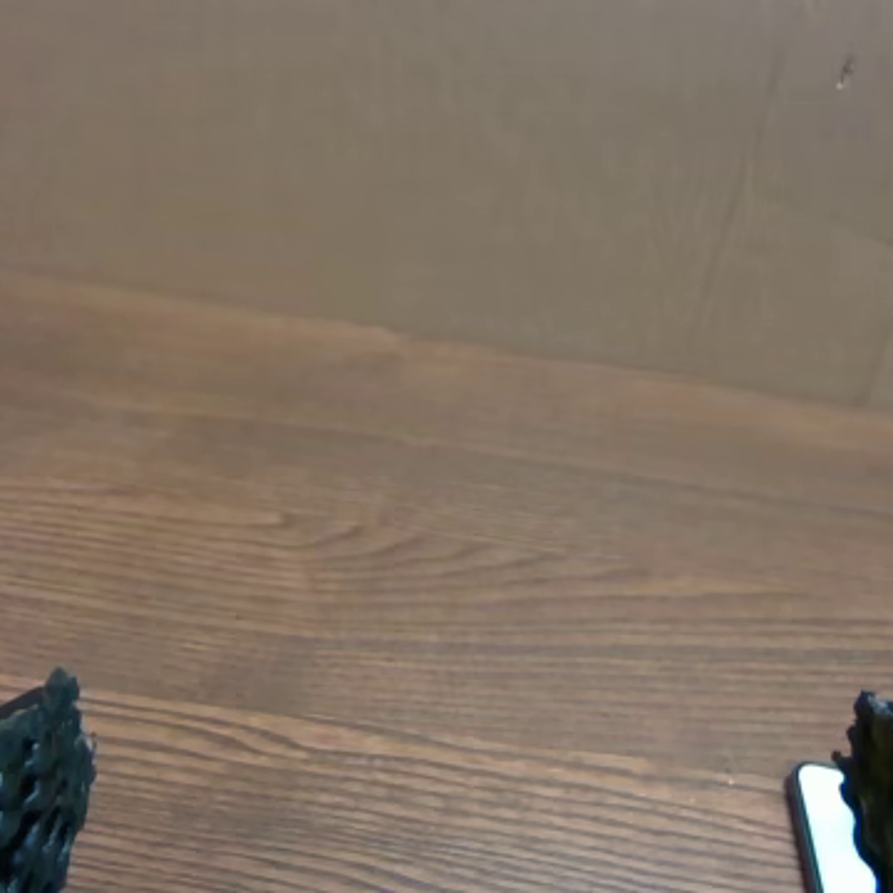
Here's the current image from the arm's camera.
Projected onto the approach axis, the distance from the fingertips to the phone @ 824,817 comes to 13.0cm.
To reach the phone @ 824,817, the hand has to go right.
